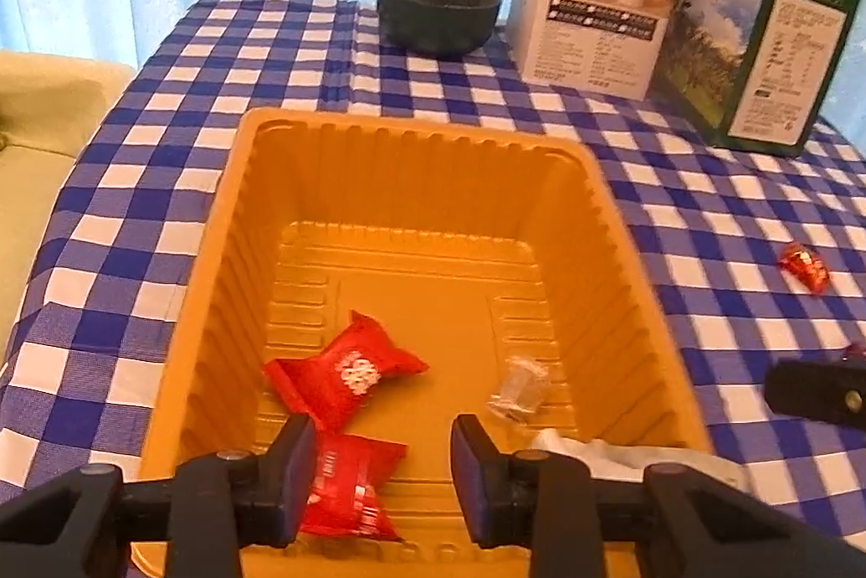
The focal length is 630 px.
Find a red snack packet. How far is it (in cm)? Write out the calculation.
Location: (326, 386)
Edges: (289, 407), (388, 336)
Span in pixels = sqrt((388 - 289)^2 + (407 - 336)^2) = 122 px
True span: about 5.9 cm
Depth = focal length * true span / span in pixels = 630 * 5.9 / 122 = 30.5 cm
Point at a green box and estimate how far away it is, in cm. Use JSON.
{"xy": [759, 30], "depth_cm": 44.8}
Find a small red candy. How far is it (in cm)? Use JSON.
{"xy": [801, 261], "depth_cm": 40.4}
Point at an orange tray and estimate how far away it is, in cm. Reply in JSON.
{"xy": [484, 246], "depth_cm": 39.4}
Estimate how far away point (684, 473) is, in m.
0.089
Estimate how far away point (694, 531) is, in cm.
7.1
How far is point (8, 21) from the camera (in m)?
1.027
